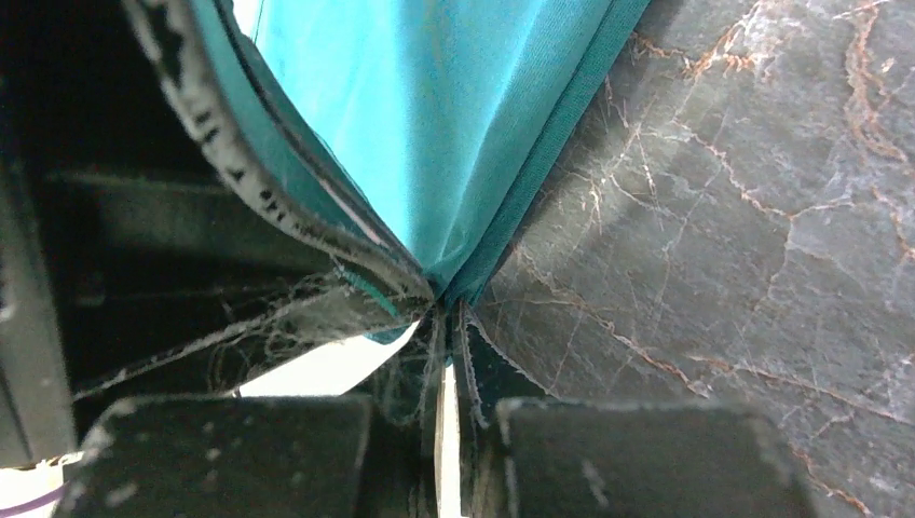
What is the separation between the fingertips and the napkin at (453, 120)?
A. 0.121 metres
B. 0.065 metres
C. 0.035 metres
B
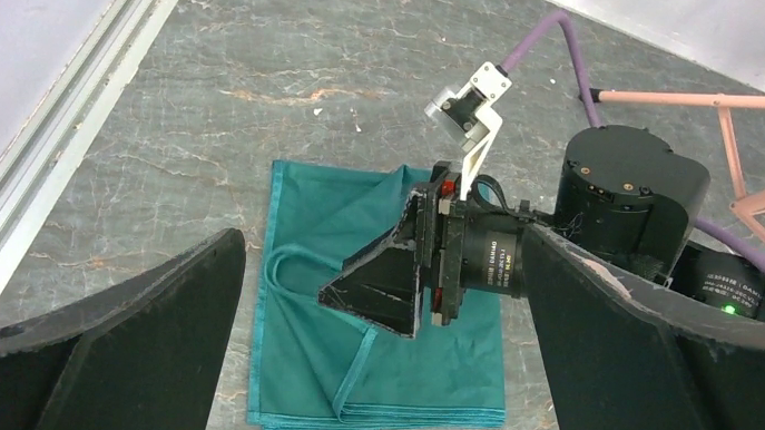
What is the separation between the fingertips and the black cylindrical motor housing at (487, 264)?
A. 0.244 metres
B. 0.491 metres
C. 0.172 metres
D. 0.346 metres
C
